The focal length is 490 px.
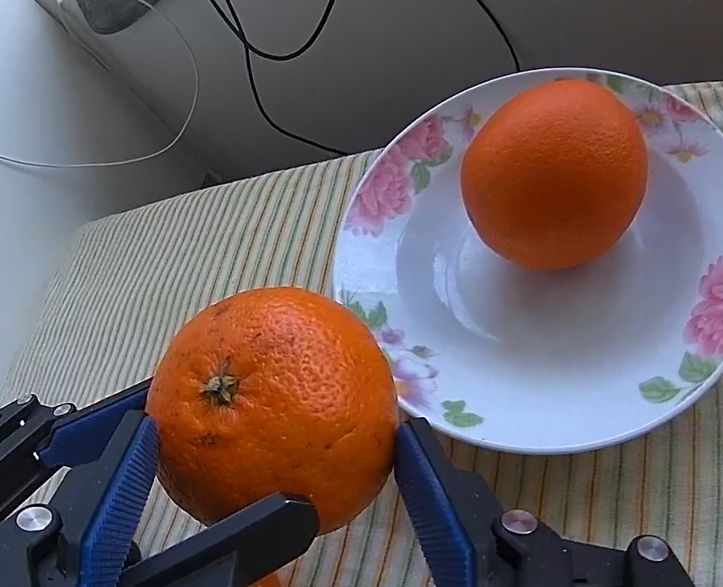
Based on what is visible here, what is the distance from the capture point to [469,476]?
95 mm

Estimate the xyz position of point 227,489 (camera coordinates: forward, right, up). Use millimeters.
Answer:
(103, -29, -45)

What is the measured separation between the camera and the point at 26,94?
404 mm

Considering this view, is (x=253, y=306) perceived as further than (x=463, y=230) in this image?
No

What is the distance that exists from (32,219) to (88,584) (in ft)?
1.57

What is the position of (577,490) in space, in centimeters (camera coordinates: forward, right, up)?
(14.7, 7.7, -6.6)

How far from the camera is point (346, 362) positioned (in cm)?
11.5

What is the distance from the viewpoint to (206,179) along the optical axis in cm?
64.1

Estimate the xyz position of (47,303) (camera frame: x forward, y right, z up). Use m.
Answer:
(0.399, -0.298, -0.009)

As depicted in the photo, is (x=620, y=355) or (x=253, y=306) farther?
(x=620, y=355)

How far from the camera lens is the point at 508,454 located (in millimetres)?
167

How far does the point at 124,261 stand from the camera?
0.37 metres

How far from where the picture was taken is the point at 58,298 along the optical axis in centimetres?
39.2

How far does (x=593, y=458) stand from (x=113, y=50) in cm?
58.9

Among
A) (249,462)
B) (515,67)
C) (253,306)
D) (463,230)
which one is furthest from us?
(515,67)

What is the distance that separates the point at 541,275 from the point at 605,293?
0.03 metres

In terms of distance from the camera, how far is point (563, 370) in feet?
0.54

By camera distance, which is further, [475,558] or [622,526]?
[622,526]

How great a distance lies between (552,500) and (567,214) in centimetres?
9.5

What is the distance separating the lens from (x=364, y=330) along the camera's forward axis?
0.13 meters

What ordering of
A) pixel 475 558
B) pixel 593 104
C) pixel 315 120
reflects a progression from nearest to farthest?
pixel 475 558, pixel 593 104, pixel 315 120

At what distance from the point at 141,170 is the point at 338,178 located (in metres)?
0.37

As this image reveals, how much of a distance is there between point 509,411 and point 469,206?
0.07 meters
